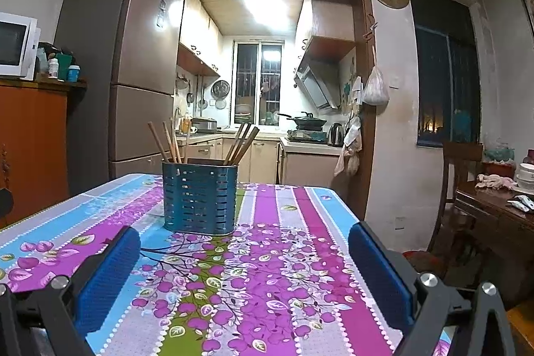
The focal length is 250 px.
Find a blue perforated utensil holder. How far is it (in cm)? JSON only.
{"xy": [200, 191], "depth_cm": 46.7}
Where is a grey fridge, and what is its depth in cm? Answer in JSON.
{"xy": [120, 32], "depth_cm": 96.9}
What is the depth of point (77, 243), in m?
0.375
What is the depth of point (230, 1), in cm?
247.6
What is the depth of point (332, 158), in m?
1.838
